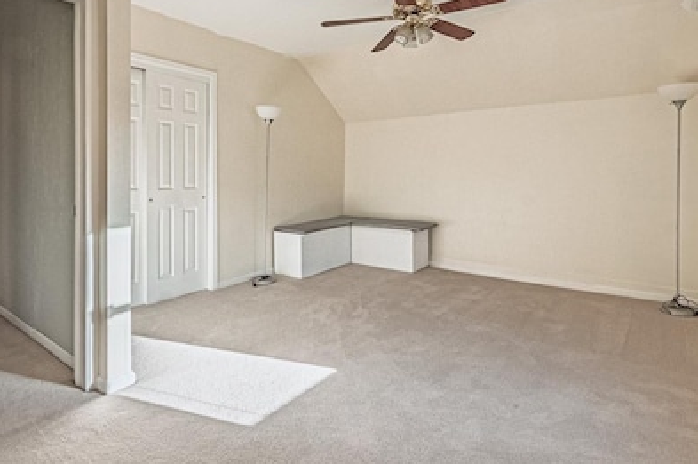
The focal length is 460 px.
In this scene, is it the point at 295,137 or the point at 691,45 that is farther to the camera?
the point at 295,137

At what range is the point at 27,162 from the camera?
120 inches

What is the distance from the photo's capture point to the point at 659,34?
368cm

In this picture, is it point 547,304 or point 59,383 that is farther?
point 547,304

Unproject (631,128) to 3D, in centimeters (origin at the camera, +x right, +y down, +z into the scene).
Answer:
(272, -102, 445)

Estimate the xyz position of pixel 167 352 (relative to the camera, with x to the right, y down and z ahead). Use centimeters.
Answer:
(-117, 76, 299)

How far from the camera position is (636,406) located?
96.1 inches

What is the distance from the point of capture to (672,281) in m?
4.38

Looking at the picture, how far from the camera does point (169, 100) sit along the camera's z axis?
3.96m

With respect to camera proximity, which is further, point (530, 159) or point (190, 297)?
point (530, 159)

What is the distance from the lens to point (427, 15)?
2993 mm

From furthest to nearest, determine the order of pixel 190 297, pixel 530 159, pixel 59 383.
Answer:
1. pixel 530 159
2. pixel 190 297
3. pixel 59 383

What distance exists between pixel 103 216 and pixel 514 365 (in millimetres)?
2517

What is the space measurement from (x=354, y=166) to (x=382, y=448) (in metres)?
4.58

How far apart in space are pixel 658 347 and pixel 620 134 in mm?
2225

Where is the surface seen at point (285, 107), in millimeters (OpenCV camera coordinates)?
(-748, -1444, 5069)

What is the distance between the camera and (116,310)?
8.06 feet

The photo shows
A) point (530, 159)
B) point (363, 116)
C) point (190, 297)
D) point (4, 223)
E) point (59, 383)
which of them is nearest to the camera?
point (59, 383)

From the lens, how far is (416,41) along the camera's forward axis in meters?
3.23

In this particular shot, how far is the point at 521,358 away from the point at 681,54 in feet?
9.65

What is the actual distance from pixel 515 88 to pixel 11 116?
4.54 meters

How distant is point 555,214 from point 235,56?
12.2 ft

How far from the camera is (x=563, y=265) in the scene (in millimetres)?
4910
